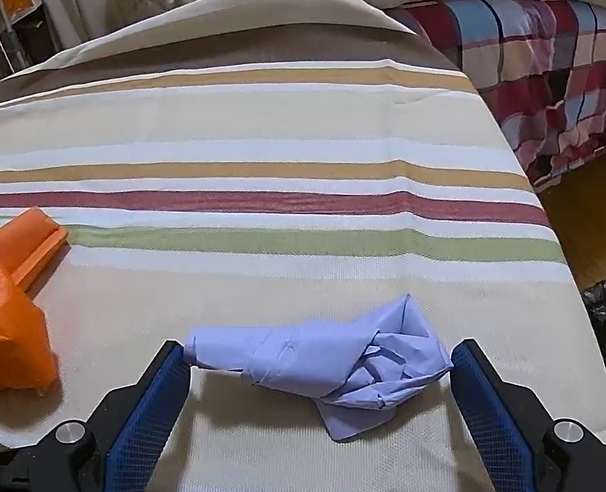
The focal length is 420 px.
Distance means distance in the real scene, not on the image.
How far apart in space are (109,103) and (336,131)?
6.07 inches

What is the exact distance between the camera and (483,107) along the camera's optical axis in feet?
0.712

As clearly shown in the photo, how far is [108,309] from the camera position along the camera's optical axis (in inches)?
5.76

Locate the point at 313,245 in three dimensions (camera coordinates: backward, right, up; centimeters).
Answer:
(-15.8, 0.4, 0.0)

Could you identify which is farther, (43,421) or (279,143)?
(279,143)

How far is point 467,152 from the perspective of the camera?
18.8 centimetres

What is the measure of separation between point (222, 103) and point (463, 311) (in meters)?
0.172

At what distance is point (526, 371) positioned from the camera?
118 mm

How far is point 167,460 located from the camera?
0.110 meters

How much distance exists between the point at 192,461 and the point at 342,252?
0.295 ft

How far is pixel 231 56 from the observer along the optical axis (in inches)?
10.26

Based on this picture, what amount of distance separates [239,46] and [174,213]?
15.1 cm

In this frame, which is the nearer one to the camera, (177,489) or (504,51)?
(177,489)

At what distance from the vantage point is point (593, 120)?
2.129 feet

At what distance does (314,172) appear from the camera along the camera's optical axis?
0.184 meters

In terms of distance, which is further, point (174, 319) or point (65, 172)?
point (65, 172)

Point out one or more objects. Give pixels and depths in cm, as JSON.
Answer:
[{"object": "crumpled lilac paper wad", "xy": [321, 366], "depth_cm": 10.9}]

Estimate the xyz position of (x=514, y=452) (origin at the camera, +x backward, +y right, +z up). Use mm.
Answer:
(-70, 42, -42)
